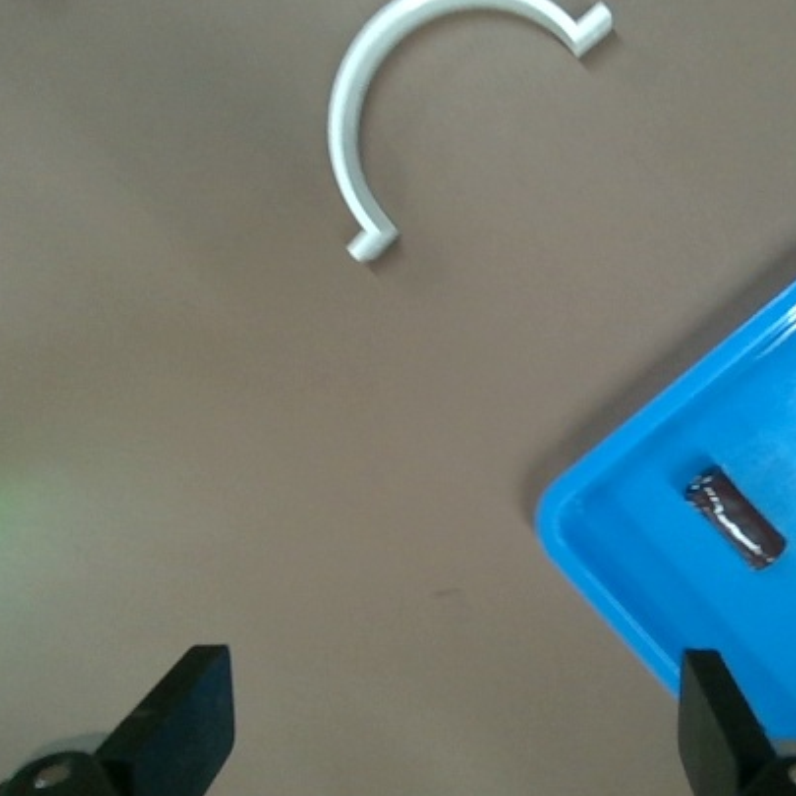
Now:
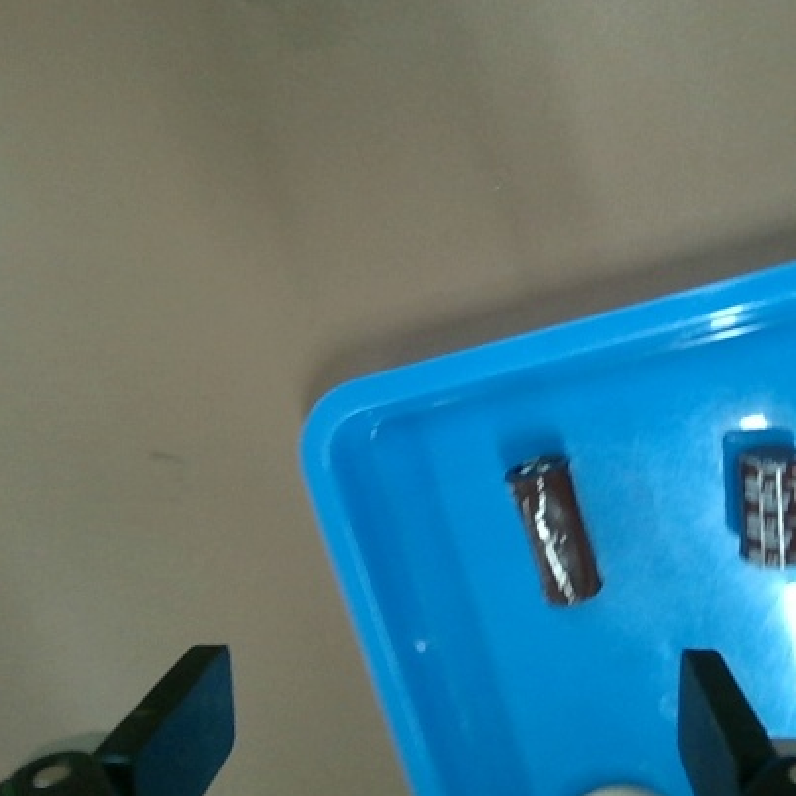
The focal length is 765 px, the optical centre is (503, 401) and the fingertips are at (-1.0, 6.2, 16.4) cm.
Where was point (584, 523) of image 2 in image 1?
[752, 504]
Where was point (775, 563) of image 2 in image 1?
out of view
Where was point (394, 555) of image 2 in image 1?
[631, 585]
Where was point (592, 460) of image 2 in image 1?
[736, 460]
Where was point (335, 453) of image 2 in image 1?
[563, 533]
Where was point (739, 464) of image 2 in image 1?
out of view
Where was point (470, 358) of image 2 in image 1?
[627, 431]
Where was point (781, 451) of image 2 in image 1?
out of view
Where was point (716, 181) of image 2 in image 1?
[728, 242]
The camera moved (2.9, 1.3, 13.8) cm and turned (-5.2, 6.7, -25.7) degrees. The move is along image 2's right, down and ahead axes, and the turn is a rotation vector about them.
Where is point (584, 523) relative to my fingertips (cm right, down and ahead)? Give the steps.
Same point in image 1: (752, 504)
Lens distortion: small, but the parallax is too slight for a reliable depth
Depth ≈ 35.1 cm
Right of the camera = (x - centre x) × depth / focal length = (584 - 503) × 35.1 / 765 = 3.7 cm
Down from the camera = (y - centre y) × depth / focal length = (523 - 401) × 35.1 / 765 = 5.6 cm
Offset = (right, down, depth) - fingertips = (3.7, 5.6, 35.1) - (-1.0, 6.2, 16.4) = (4.7, -0.6, 18.7) cm
Between the fingers? no
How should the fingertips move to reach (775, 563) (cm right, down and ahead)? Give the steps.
Same point in image 1: out of view, so can't triangulate
Depth ≈ 31.6 cm
Right of the camera = (x - centre x) × depth / focal length = (775 - 503) × 31.6 / 765 = 11.2 cm
Down from the camera = (y - centre y) × depth / focal length = (563 - 401) × 31.6 / 765 = 6.7 cm
Offset = (right, down, depth) - fingertips = (11.2, 6.7, 31.6) - (-1.0, 6.2, 16.4) = (12.2, 0.5, 15.2) cm
Between the fingers? no
